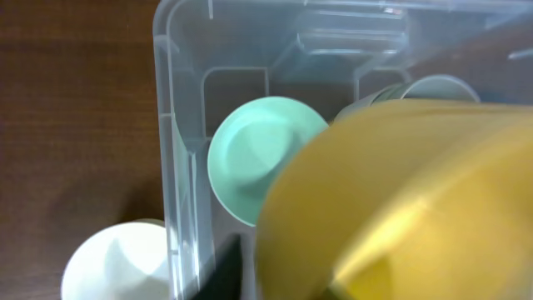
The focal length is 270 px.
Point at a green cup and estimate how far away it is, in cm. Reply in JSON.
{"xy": [267, 129], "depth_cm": 28.3}
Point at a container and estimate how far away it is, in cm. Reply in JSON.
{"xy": [317, 52], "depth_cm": 25.0}
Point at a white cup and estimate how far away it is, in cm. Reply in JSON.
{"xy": [117, 266], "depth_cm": 28.0}
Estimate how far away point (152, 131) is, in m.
0.28
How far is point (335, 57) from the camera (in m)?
0.26
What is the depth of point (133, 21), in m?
0.27
